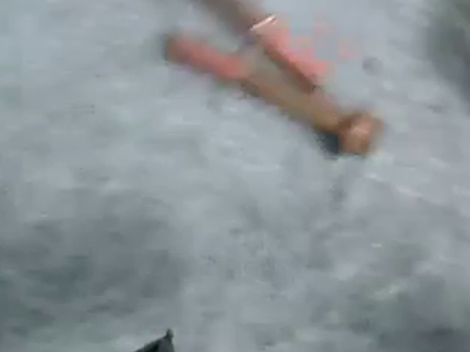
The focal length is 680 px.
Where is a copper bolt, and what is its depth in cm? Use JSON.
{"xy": [357, 129], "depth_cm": 21.9}
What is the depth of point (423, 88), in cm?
25.0
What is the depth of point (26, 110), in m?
0.210
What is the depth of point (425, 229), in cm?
22.9
